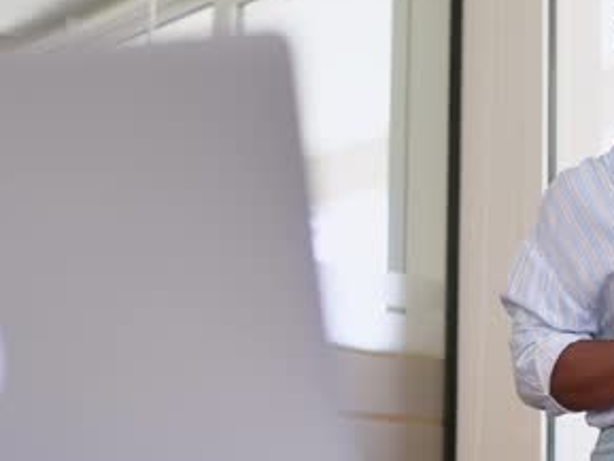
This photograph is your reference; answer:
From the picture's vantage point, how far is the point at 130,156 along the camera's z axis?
553 mm

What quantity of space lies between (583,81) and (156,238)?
3241mm

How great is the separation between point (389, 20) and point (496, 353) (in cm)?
88

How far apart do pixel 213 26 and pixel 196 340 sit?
319 cm

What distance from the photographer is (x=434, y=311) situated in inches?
150

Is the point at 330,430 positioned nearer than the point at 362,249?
Yes

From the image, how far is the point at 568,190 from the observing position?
2031 millimetres

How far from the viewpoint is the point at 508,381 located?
3.63 m

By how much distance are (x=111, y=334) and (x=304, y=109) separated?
109 millimetres

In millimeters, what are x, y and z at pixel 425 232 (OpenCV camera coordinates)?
(297, 5, 3832)

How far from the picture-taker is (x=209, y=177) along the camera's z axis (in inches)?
21.1

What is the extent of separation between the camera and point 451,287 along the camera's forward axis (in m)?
3.83

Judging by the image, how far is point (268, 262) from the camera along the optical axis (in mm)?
529

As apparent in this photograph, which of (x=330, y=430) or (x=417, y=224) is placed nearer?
(x=330, y=430)

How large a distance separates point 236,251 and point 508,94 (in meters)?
3.31

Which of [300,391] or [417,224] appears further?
[417,224]

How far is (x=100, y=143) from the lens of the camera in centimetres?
56

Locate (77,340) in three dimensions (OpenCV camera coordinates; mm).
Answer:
(-83, 40, 565)

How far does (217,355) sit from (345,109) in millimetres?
3303

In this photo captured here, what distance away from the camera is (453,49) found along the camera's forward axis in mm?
3965

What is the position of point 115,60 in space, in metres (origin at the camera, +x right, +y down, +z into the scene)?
(-0.07, -0.06, 0.55)
